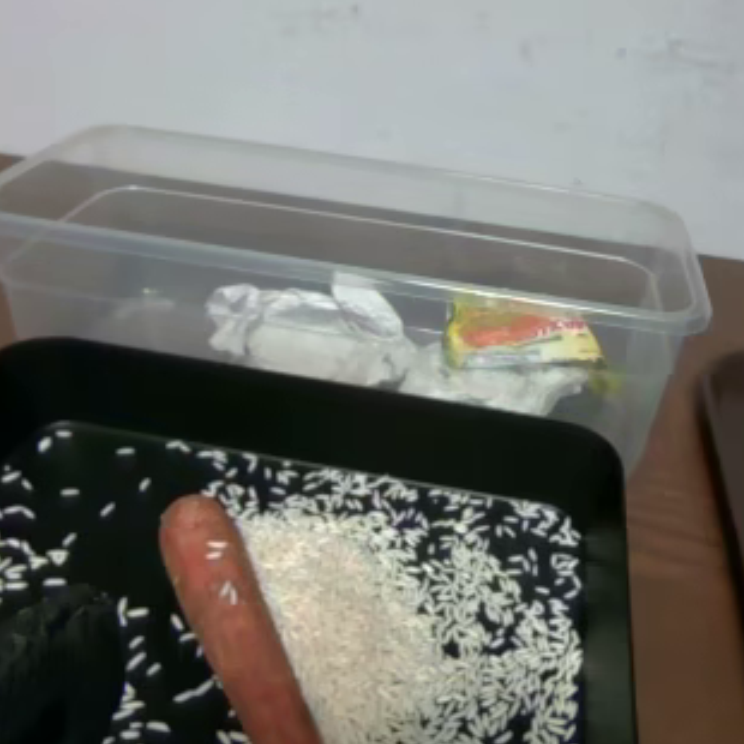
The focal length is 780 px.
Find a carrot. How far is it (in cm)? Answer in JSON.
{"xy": [210, 570], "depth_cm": 26.7}
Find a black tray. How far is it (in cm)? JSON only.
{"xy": [49, 382], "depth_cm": 35.0}
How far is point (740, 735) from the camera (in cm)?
26.8
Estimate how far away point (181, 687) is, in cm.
25.5
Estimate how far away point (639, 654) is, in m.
0.293
